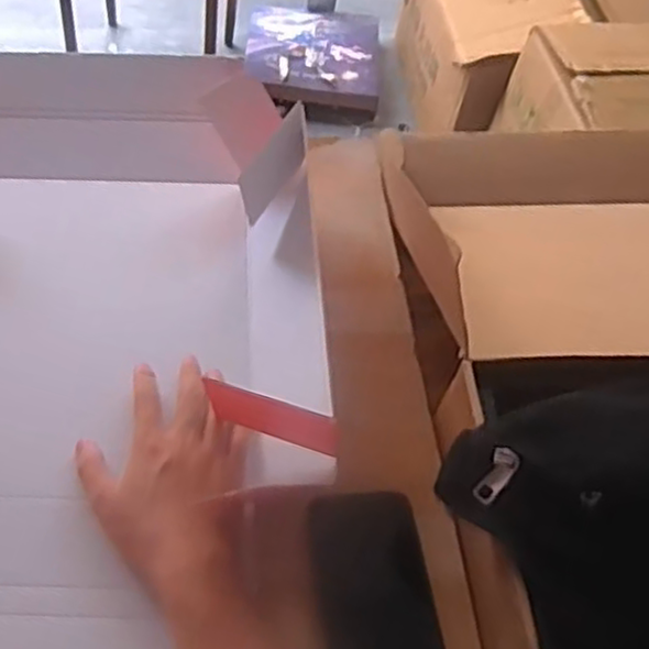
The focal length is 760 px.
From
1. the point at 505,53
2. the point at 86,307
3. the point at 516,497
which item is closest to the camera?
the point at 516,497

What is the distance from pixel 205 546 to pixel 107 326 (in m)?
0.239

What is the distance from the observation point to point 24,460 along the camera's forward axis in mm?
591

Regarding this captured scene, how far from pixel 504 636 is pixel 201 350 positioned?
311 millimetres

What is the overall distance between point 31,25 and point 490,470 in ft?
6.389

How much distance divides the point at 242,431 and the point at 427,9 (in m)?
1.556

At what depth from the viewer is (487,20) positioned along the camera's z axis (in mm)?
1722

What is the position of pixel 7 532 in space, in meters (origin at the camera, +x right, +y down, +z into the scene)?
(-0.234, 0.155, 0.522)

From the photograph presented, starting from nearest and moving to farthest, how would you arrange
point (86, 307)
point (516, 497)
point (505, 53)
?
point (516, 497)
point (86, 307)
point (505, 53)

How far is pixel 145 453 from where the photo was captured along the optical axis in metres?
0.523

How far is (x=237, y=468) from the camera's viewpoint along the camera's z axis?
548 mm

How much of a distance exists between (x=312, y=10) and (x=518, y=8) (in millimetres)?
645

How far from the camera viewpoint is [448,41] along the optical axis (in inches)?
67.37

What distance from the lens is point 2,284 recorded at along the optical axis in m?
0.646

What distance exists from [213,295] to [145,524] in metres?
0.239

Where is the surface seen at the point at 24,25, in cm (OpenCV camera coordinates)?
(-81.6, -81.2, 195.8)

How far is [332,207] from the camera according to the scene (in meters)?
0.718

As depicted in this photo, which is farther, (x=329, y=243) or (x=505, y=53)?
(x=505, y=53)

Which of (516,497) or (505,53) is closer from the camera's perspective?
(516,497)

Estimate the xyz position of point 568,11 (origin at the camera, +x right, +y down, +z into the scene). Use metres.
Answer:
(0.483, -0.643, 1.697)

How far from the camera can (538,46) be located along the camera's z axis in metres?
1.518

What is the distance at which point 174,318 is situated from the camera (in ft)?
2.148

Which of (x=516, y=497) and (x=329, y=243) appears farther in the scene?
(x=329, y=243)
